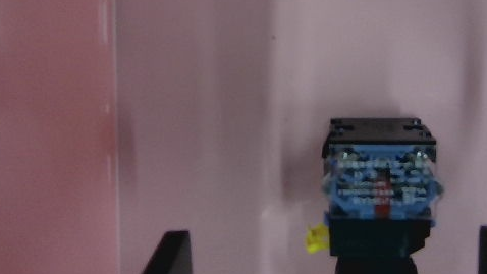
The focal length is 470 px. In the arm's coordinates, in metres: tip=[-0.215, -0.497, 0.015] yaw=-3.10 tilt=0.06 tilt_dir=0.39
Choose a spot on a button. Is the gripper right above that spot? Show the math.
Button: pixel (381, 196)
Where the gripper would land: (331, 239)
Error right in the picture ≈ 0.015 m
Error up in the picture ≈ 0.022 m
Picture right, in the arm's axes = (cos(yaw), sin(yaw)) = (cos(-3.10), sin(-3.10)) = (-0.999, -0.042)
Picture up, in the arm's axes = (-sin(yaw), cos(yaw)) = (0.042, -0.999)
Move = error right × picture right + error up × picture up = 0.015 × (-0.999, -0.042) + 0.022 × (0.042, -0.999) = (-0.014, -0.023) m
Target = tip + move = (-0.215, -0.497) + (-0.014, -0.023) = (-0.229, -0.520) m
Distance to move = √((-0.014)² + (-0.023)²) = 0.027 m
Lined up (within 0.02 m)? 0.027 ≥ 0.02, so no
